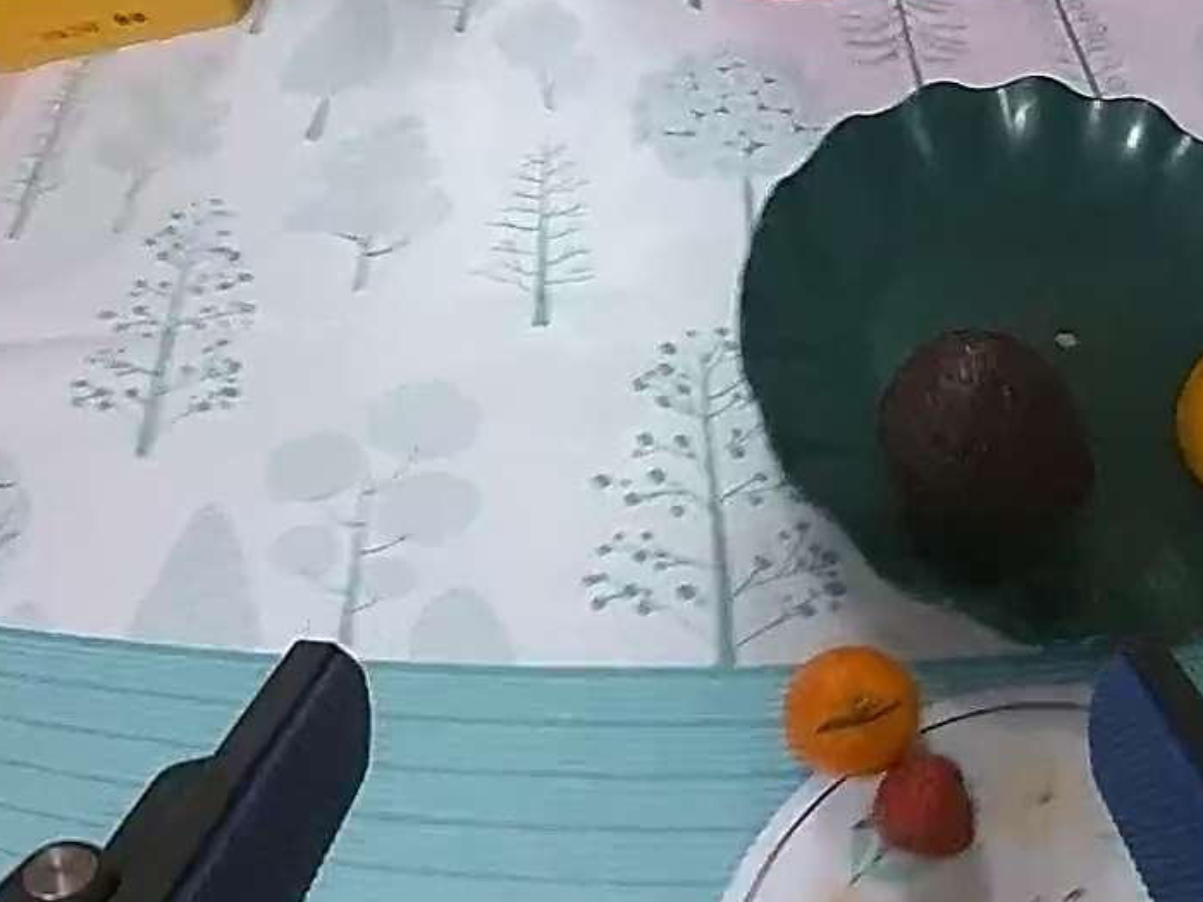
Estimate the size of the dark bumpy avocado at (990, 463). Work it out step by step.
Real size ≈ 7.2 cm
Edge pixels: (941, 337), (1027, 555)
Size in the image = √((1027 - 941)² + (555 - 337)²) = 234 px
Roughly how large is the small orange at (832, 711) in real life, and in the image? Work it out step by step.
Real size ≈ 3.8 cm
Edge pixels: (783, 711), (918, 711)
Size in the image = 918 - 783 = 135 px
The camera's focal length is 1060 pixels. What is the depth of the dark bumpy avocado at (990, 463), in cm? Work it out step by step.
Distance = focal length · real size / size in the image = 1060 · 7.2 / 234 = 32.6 cm
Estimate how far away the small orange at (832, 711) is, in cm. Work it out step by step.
Distance = focal length · real size / size in the image = 1060 · 3.8 / 135 = 29.8 cm
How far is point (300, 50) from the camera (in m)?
0.490
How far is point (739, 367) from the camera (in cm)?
38.4
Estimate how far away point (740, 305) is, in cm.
36.5
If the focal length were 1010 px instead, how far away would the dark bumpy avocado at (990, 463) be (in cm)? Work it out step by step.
Distance = focal length · real size / size in the image = 1010 · 7.2 / 234 = 31.1 cm
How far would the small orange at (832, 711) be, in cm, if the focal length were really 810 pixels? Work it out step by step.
Distance = focal length · real size / size in the image = 810 · 3.8 / 135 = 22.8 cm
